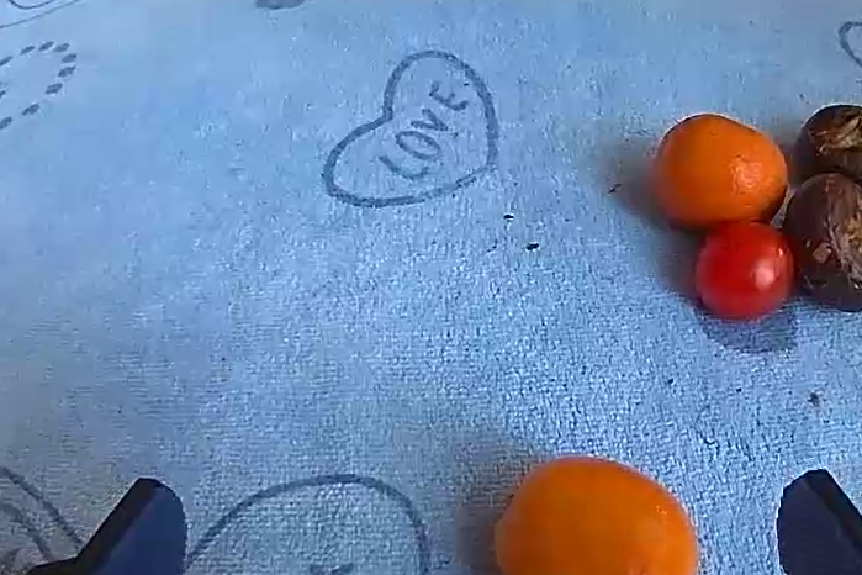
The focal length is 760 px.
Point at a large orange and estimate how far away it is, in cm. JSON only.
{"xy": [595, 547], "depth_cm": 13.4}
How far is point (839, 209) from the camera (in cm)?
19.3
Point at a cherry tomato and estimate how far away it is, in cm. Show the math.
Pixel: (745, 269)
Endpoints: (744, 222), (744, 318)
Size in pixels = 318 - 222 = 96 px
True size ≈ 2.6 cm
Distance = focal length × true size / size in pixels = 760 × 2.6 / 96 = 20.6 cm
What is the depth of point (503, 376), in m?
0.19
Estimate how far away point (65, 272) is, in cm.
22.1
